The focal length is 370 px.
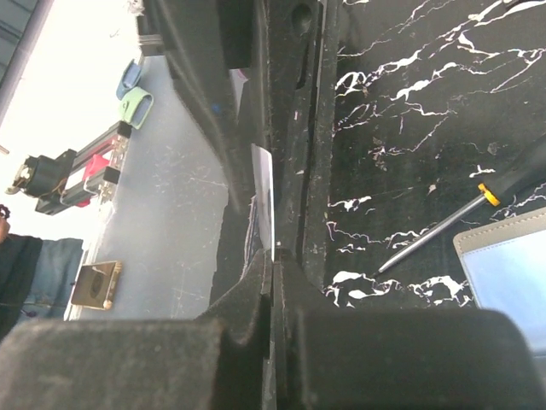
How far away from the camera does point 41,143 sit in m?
2.00

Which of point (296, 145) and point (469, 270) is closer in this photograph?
point (469, 270)

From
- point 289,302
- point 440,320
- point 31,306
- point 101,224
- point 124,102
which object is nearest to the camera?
point 440,320

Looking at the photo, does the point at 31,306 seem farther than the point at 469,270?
Yes

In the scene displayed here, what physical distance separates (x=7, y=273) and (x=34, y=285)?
70 millimetres

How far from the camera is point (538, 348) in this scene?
189 millimetres

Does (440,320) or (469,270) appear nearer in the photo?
(440,320)

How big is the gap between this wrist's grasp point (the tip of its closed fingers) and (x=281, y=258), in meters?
0.02

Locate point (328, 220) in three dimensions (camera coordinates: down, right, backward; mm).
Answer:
(14, 50, -336)

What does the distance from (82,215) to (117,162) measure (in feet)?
0.73

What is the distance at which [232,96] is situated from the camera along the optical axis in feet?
0.47

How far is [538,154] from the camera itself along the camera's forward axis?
211mm

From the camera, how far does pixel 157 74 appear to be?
803 mm

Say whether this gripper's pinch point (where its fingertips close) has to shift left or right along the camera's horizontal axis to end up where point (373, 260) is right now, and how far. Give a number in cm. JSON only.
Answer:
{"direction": "right", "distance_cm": 7.8}

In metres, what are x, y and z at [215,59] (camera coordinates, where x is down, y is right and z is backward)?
(-0.053, -0.021, -0.134)

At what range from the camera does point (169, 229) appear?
538mm

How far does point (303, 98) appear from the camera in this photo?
421mm

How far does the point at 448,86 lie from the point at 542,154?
107 millimetres

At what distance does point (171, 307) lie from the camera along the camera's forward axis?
0.47 m

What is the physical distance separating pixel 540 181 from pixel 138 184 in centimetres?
61.4

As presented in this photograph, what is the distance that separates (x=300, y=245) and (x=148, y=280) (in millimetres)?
284

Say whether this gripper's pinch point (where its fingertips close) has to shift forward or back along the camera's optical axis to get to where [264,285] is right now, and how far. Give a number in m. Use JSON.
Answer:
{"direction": "back", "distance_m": 0.049}

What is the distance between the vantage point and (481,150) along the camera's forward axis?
0.844 ft

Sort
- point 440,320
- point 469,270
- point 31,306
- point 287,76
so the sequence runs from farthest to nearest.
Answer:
point 31,306
point 469,270
point 287,76
point 440,320

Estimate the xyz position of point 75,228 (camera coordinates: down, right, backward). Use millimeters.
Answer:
(59, -499, -940)

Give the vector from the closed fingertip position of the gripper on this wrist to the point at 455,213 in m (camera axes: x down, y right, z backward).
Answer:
(-0.015, 0.122, -0.098)

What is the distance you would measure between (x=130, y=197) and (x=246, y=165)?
0.58 meters
